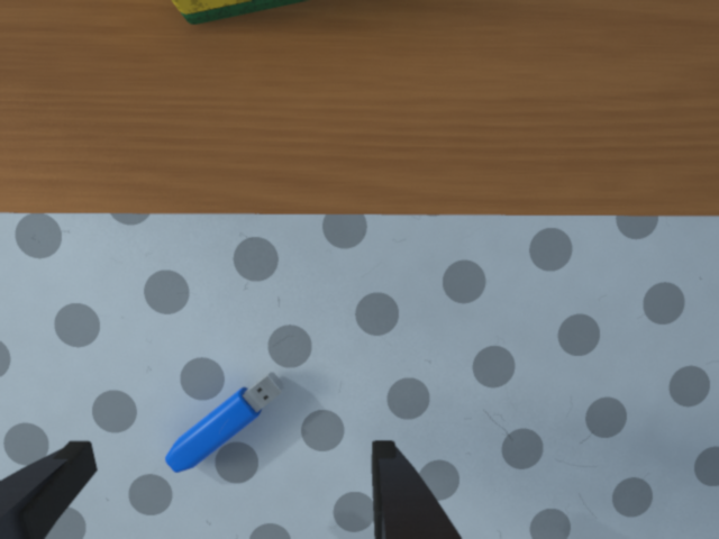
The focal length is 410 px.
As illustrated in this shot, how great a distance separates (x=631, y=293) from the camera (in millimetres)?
158

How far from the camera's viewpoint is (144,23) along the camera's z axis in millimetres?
145

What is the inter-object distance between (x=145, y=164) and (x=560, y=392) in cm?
18.0

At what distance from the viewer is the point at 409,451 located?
16.0cm

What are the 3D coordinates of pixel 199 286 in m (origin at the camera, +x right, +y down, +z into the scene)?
(-0.060, 0.007, 0.152)

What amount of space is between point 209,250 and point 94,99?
0.07 m

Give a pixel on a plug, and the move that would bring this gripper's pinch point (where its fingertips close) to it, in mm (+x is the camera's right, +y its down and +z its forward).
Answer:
[223,423], offset (-14, 3, 32)

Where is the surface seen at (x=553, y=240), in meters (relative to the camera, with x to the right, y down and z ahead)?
(0.074, -0.011, 0.156)

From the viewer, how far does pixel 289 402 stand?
157 mm

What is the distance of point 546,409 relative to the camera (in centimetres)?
16.0

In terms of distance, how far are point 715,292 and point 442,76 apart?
0.444 feet

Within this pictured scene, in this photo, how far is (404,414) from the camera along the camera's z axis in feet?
0.52

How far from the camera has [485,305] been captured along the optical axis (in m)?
0.16

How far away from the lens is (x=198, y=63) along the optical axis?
147 mm

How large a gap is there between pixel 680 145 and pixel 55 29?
0.764 feet
